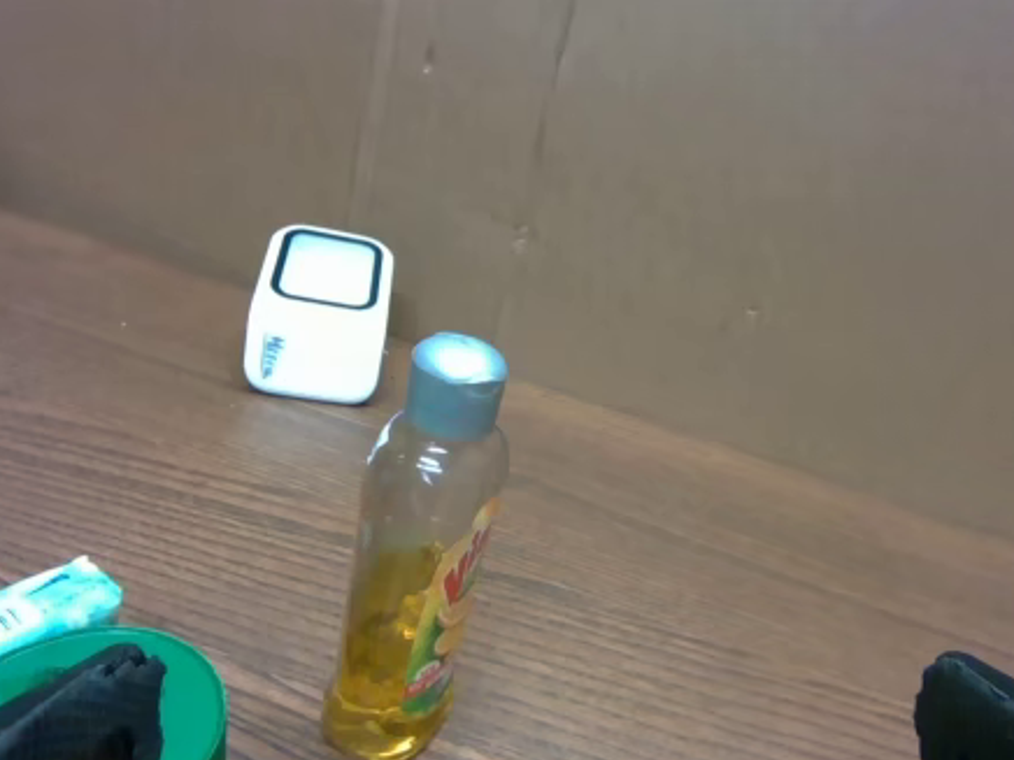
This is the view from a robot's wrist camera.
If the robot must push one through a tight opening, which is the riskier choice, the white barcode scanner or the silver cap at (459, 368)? the white barcode scanner
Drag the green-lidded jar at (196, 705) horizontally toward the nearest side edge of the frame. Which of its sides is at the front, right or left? left
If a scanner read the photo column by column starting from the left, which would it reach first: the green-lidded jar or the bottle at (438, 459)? the green-lidded jar
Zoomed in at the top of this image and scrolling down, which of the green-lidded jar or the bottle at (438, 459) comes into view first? the bottle
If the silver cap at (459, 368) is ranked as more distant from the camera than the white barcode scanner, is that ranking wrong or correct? wrong
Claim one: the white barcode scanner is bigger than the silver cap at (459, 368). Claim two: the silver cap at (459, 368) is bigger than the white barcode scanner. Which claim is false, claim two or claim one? claim two
